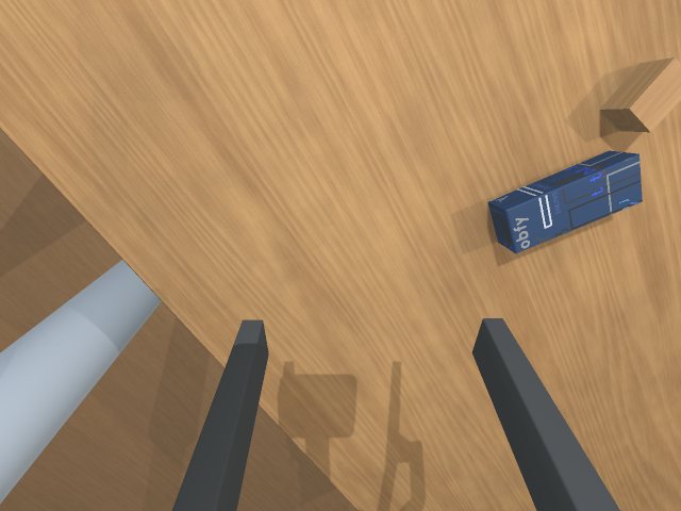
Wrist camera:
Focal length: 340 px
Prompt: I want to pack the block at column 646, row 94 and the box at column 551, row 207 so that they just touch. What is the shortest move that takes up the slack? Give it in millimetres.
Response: 12

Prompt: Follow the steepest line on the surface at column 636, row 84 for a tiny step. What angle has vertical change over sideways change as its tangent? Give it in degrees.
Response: 90

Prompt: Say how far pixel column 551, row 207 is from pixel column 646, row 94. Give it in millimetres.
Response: 73

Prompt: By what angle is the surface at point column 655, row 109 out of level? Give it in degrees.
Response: 0

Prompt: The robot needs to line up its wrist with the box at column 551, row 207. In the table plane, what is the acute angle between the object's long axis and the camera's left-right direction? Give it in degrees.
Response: 23

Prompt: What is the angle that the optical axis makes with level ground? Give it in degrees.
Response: 68

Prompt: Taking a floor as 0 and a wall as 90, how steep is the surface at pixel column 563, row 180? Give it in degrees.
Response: 88

